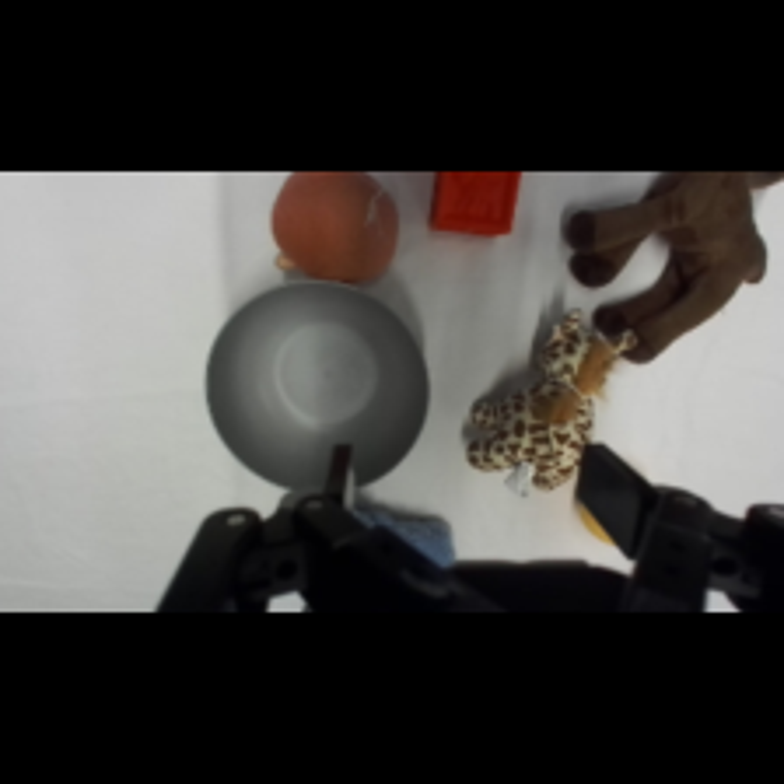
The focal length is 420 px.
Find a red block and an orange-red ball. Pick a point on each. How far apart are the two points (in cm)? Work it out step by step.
Red block: at (474, 201), depth ≈ 30.2 cm
Orange-red ball: at (334, 222), depth ≈ 27.8 cm
Gap in the image plane ≈ 10.0 cm
Depth gap = 30.2 − 27.8 = 2.4 cm
Distance = √(gap in the image plane² + depth gap²) = √(10.0² + 2.4²) = 10.3 cm
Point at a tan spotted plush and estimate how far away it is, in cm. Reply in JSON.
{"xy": [533, 411], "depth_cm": 32.9}
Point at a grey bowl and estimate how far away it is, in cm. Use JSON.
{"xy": [316, 376], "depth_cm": 38.0}
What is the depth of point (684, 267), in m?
0.335
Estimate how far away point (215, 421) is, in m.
0.335
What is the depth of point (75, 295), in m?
0.361
